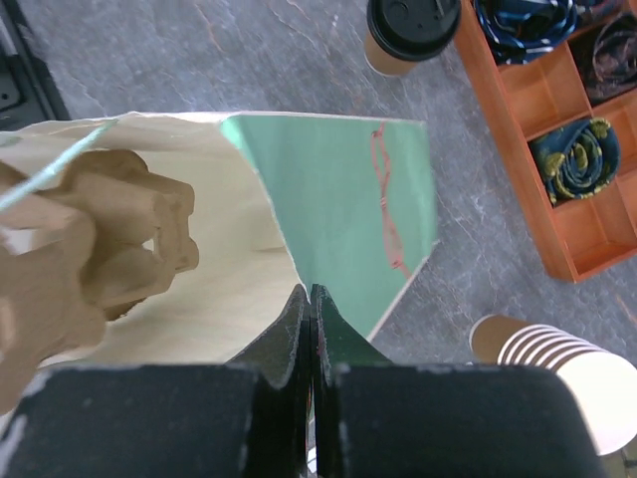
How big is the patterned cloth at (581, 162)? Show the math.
Actual size ≈ 8.0 cm
Opposite edges: (567, 126), (593, 193)
Size in the image = sqrt((593 - 567)^2 + (193 - 126)^2) = 72 px
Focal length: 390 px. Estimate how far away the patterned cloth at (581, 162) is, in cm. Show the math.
Depth = focal length * actual size / size in the image = 390 * 8.0 / 72 = 43.3 cm
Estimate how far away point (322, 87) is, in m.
0.450
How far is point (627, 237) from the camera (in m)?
0.454
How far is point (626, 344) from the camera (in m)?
0.504
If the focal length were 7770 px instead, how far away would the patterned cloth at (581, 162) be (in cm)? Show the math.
Depth = focal length * actual size / size in the image = 7770 * 8.0 / 72 = 863.3 cm
